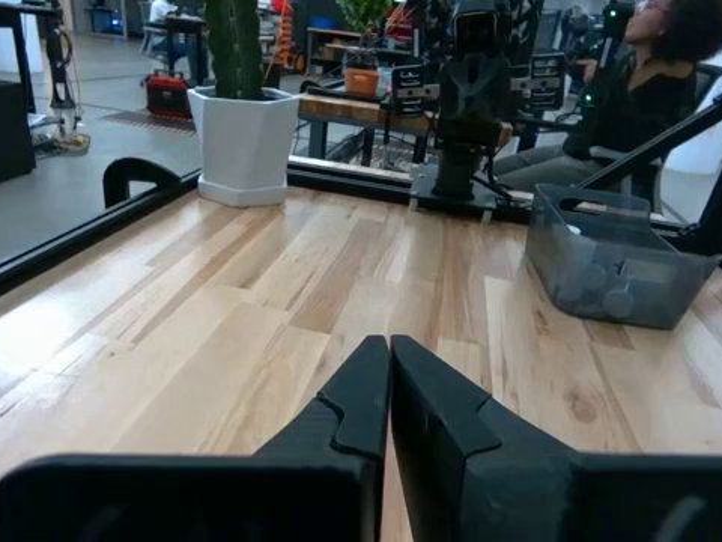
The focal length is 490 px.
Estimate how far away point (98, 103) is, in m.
5.105
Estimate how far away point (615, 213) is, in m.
0.625
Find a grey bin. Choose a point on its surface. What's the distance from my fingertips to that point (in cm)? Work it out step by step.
Where the fingertips would meet: at (396, 360), depth ≈ 11.0 cm
Grey bin: at (615, 276), depth ≈ 45.6 cm
Ahead = object depth - fingertip depth = 45.6 - 11.0 = 34.6 cm
Right of the fingertips ≈ 24.0 cm
Down from the fingertips ≈ -1.8 cm
Straight-line distance = √(ahead² + right² + down²) = √(34.6² + 24.0² + (-1.8)²) = 42.1 cm
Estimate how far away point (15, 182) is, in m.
3.126
